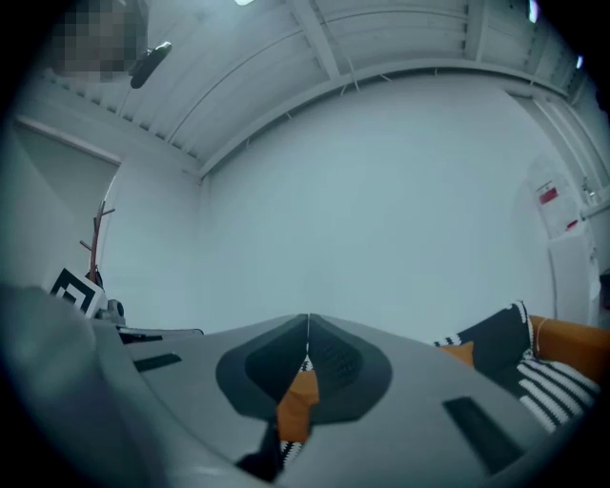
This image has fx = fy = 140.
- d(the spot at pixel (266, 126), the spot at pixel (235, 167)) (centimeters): 57
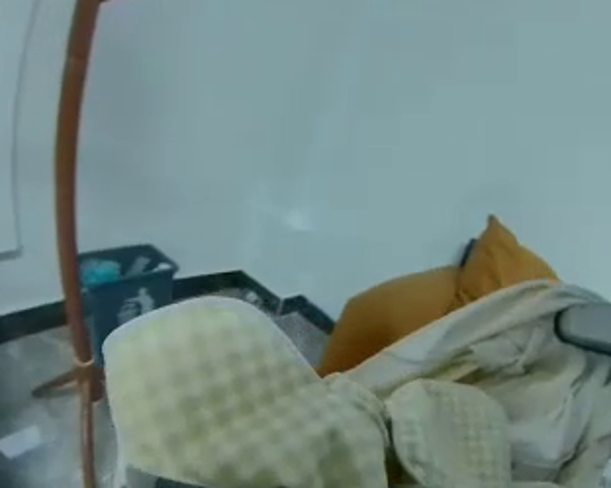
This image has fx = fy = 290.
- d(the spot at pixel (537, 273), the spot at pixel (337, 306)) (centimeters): 73
